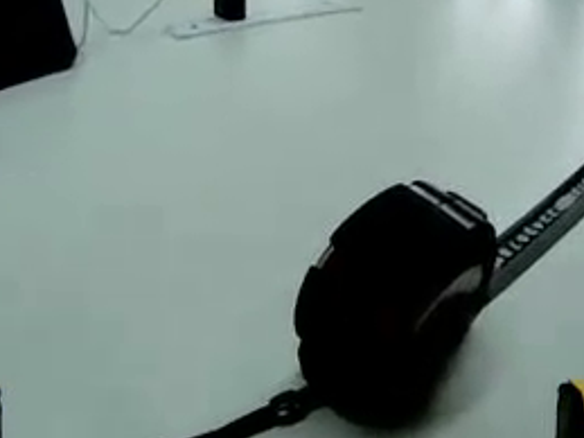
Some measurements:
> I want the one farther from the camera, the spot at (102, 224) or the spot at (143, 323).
That's the spot at (102, 224).
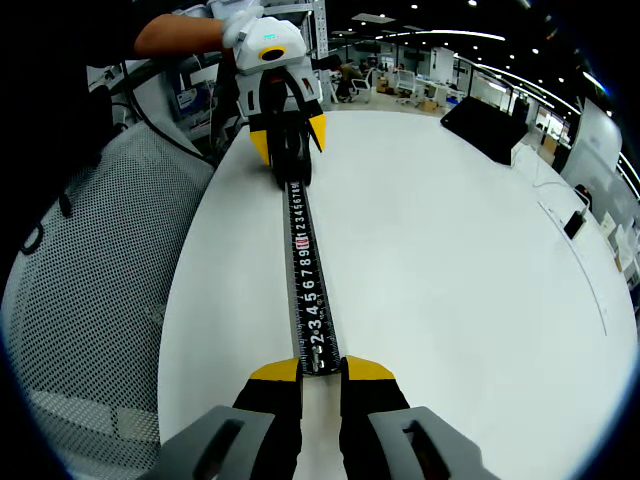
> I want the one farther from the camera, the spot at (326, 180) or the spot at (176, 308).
That's the spot at (326, 180).
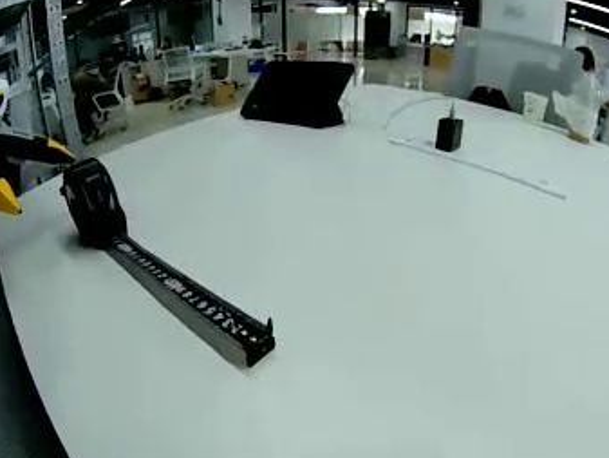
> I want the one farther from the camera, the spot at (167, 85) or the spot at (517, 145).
That's the spot at (167, 85).
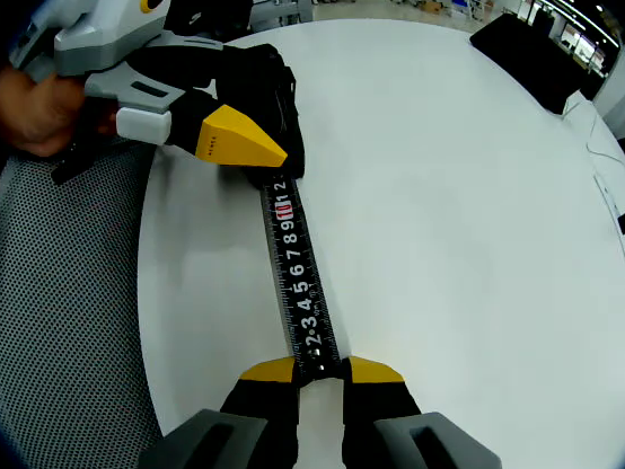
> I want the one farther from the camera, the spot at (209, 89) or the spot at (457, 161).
That's the spot at (209, 89).
